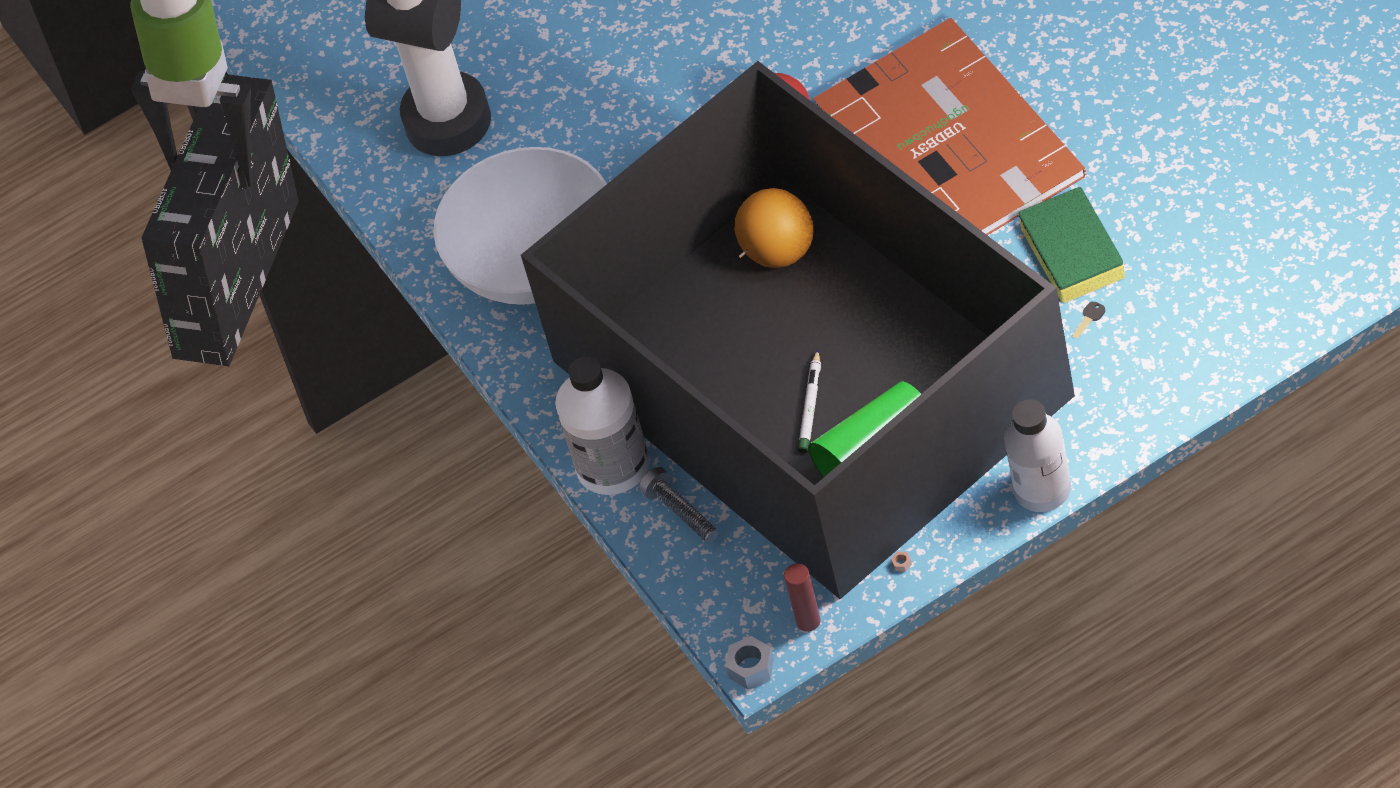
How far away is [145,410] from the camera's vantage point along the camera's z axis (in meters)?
6.048

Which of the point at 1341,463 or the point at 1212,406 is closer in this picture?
the point at 1212,406

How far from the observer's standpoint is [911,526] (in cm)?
475.5

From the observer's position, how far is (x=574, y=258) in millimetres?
4860

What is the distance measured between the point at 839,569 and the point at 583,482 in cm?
28.4

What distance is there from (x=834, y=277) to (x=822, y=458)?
0.734 ft

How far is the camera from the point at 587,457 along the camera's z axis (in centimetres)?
480.2

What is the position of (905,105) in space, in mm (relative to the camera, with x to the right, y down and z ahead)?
(198, -278, 5040)

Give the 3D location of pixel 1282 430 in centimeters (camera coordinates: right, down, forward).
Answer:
(64.4, 4.0, 578.4)

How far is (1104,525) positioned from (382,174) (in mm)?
1052

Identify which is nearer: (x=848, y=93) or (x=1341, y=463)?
(x=848, y=93)

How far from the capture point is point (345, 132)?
16.890ft

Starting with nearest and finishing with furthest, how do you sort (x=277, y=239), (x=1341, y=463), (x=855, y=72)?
(x=277, y=239)
(x=855, y=72)
(x=1341, y=463)

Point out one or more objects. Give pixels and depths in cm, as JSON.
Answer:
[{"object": "bottle", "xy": [601, 428], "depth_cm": 476.2}, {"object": "key", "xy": [1089, 317], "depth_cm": 487.4}]

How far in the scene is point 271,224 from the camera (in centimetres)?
474.5

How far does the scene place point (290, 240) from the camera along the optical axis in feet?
18.815

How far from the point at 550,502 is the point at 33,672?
2.000 feet

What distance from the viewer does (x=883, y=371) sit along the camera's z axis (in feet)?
15.996
